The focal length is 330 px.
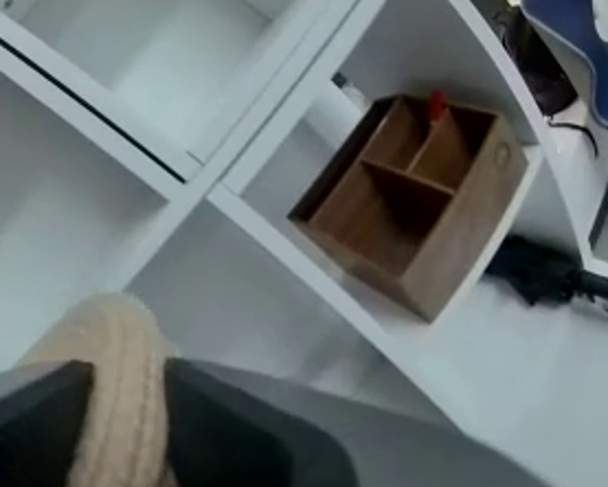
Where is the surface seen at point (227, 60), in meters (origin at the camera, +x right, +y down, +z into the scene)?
(-0.090, -0.258, 0.427)

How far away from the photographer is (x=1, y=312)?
36.2 cm

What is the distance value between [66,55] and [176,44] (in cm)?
15.8

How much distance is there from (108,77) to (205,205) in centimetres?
26.3

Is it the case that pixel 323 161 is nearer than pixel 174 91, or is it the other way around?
pixel 174 91

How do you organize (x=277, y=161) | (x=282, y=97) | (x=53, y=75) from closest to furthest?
(x=53, y=75), (x=282, y=97), (x=277, y=161)

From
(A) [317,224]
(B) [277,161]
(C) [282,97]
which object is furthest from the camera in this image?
(B) [277,161]

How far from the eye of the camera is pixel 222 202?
22.7cm

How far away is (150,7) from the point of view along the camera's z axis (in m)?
0.359

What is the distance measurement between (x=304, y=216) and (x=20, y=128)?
407mm

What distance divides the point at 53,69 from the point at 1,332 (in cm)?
46.3

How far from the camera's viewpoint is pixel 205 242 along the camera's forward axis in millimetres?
560

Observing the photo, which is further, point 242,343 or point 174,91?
point 242,343

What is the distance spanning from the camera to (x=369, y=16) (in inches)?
9.46

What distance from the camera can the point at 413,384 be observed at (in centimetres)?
58.8

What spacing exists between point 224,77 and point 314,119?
0.193 m

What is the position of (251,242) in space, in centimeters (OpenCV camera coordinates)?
(-9.1, -0.1, 60.0)

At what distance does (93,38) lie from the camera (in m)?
0.333

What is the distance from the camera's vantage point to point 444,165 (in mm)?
375

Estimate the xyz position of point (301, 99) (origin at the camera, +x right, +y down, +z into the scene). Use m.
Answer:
(0.004, -0.099, 0.231)

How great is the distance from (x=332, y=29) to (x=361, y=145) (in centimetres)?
21.9

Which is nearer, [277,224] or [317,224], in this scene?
[317,224]

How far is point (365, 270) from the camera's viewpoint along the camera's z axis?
35.5 centimetres
